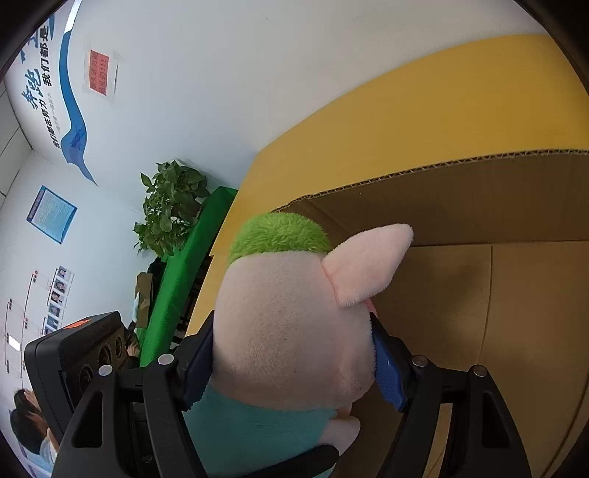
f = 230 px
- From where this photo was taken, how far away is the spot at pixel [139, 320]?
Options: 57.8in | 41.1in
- 41.1in
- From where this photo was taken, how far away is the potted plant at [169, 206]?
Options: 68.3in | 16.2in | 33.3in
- 33.3in
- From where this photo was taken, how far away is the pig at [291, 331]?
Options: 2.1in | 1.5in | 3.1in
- 3.1in
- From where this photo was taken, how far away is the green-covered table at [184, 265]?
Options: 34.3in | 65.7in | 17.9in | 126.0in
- 34.3in
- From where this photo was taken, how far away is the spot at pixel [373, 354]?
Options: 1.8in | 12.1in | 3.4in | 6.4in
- 3.4in
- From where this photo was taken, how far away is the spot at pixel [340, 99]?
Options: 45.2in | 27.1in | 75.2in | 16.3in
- 16.3in
